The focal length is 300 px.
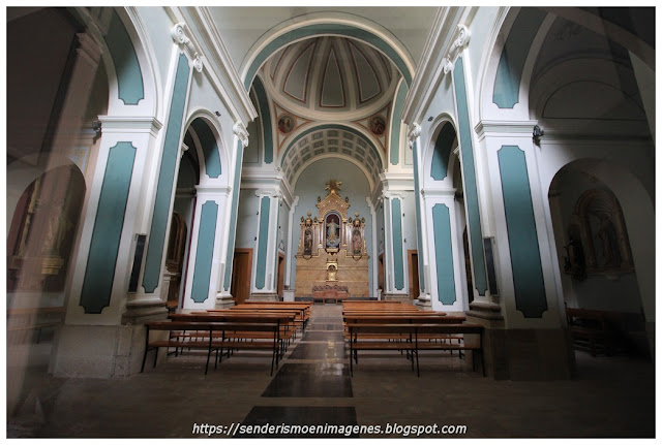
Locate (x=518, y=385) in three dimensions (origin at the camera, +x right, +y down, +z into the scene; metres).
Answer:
(1.81, 1.57, 2.87)

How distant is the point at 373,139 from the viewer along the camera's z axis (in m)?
12.2

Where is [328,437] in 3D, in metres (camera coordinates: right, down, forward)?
(-0.02, 1.37, 1.90)

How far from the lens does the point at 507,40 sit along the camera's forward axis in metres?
3.59

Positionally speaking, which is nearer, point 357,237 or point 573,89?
point 573,89

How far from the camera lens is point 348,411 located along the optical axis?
2.14 meters

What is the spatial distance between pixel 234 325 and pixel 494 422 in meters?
2.56

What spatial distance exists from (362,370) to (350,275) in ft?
37.5

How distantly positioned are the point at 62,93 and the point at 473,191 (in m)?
4.30

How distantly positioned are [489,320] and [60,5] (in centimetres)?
467

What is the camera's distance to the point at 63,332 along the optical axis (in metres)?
3.15

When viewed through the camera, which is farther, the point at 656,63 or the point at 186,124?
the point at 186,124

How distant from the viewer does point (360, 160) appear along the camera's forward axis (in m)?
15.1

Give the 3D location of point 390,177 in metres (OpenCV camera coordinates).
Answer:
(2.24, -1.72, 11.23)

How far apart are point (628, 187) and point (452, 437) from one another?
13.9 feet

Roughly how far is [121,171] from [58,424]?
272cm

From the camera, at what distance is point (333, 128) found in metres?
12.9

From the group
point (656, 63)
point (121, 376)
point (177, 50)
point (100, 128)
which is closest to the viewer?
point (656, 63)

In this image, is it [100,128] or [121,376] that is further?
[100,128]

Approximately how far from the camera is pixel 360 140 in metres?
13.2

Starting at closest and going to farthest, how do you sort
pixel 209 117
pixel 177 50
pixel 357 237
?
pixel 177 50, pixel 209 117, pixel 357 237

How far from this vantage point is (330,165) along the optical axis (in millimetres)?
16047

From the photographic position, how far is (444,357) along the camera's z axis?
4.02 m
